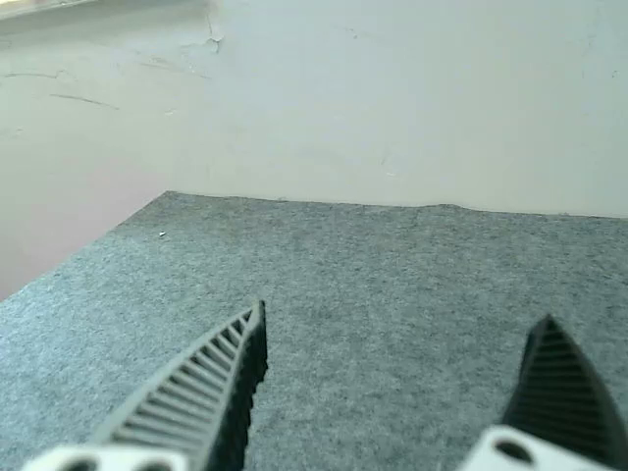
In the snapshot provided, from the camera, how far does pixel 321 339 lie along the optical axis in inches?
12.54

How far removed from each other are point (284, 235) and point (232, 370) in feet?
1.211

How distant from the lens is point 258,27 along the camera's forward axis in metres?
0.452

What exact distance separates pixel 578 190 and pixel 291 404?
0.328 metres

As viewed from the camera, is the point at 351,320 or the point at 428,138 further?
the point at 428,138

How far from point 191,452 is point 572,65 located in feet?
1.359

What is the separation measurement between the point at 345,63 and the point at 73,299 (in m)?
0.340

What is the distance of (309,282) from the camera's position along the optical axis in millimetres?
382

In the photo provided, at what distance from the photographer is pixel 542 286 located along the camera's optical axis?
0.338 meters

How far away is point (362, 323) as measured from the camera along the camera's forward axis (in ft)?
1.072

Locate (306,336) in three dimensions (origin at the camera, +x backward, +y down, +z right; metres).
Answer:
(-0.324, 0.073, -0.004)

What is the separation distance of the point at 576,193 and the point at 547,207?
2.7cm

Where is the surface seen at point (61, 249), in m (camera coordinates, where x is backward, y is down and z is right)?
(-0.775, 0.024, -0.436)

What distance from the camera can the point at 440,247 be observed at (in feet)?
1.315

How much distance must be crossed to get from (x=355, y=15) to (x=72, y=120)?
42.3cm

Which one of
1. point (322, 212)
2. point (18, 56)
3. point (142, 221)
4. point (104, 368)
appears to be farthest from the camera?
point (18, 56)

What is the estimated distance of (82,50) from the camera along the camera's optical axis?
0.547 metres

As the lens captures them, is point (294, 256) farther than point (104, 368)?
Yes

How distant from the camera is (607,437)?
0.078m

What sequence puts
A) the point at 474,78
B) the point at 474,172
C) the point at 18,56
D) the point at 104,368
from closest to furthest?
the point at 104,368 → the point at 474,78 → the point at 474,172 → the point at 18,56

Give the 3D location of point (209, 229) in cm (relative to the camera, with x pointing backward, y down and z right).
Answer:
(-49.6, -0.8, -11.5)

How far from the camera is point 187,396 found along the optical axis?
0.086 m
